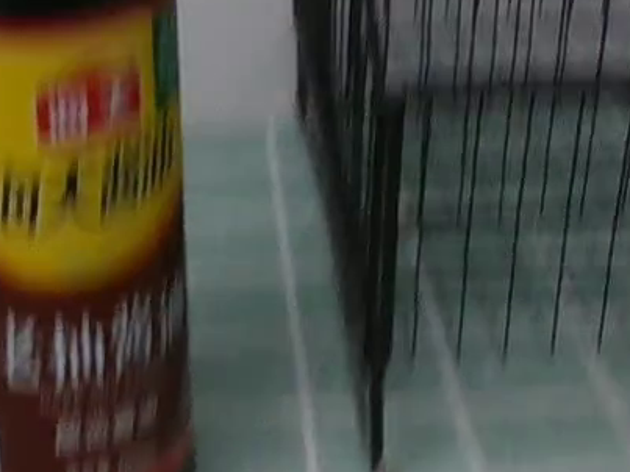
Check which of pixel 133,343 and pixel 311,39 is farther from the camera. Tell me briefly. My answer is pixel 311,39.
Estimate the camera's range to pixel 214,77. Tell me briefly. 55.2 centimetres or so.
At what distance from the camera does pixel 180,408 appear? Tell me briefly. I'd say 33.9 centimetres.
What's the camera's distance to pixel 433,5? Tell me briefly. Maybe 55.2 centimetres.
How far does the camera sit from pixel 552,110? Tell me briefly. Around 58.4 centimetres.
